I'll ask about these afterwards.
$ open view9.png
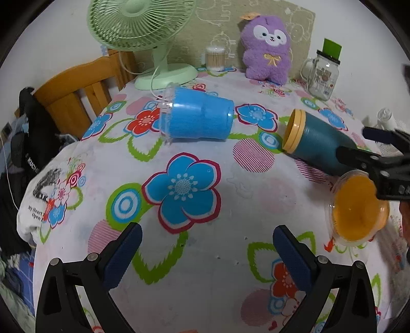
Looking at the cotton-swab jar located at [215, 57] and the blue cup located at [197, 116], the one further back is the cotton-swab jar.
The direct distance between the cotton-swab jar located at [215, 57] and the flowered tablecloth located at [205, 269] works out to 474 millimeters.
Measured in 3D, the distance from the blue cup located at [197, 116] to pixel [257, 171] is 92 millimeters.
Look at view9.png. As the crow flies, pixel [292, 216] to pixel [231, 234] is 69 millimeters.
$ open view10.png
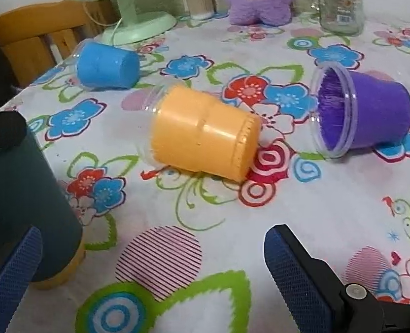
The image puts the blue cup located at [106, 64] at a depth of 372 millimeters.
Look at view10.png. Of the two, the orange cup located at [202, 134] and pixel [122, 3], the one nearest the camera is the orange cup located at [202, 134].
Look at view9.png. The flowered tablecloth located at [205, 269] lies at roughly 120 millimeters from the camera.
